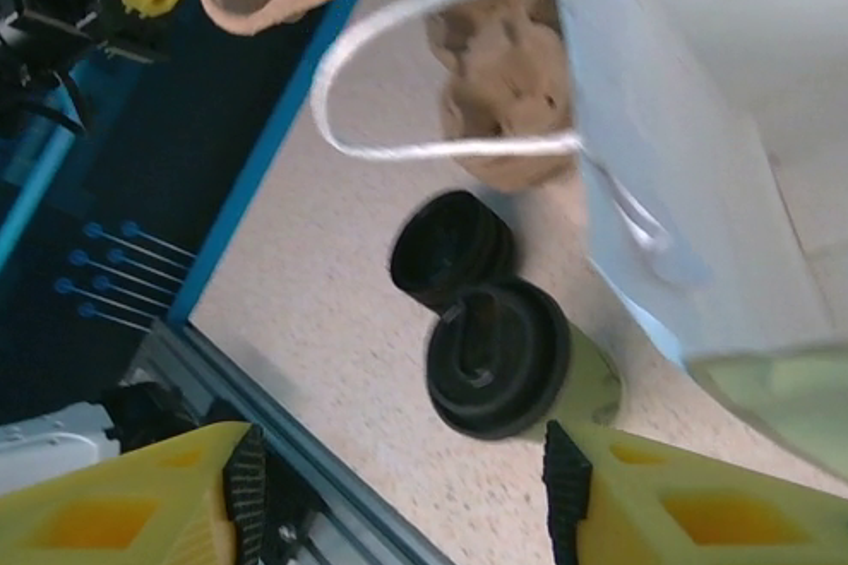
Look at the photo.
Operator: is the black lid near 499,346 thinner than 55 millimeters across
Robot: no
